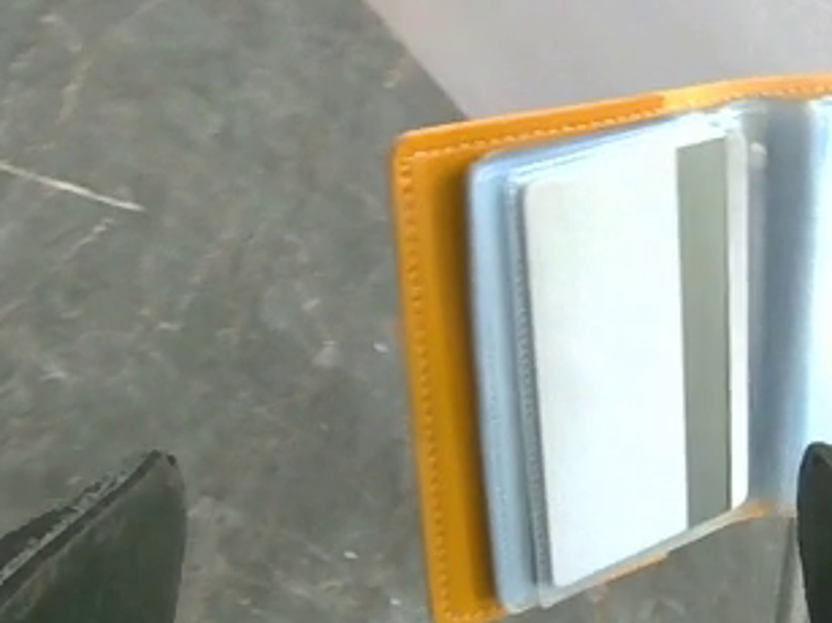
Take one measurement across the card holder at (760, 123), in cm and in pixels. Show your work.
True size ≈ 9.6 cm
Edge pixels: (688, 91), (751, 511)
Apparent size = √((751 - 688)² + (511 - 91)²) = 425 px
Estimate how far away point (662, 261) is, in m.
0.233
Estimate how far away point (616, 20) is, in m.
0.763
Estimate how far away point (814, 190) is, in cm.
23.8
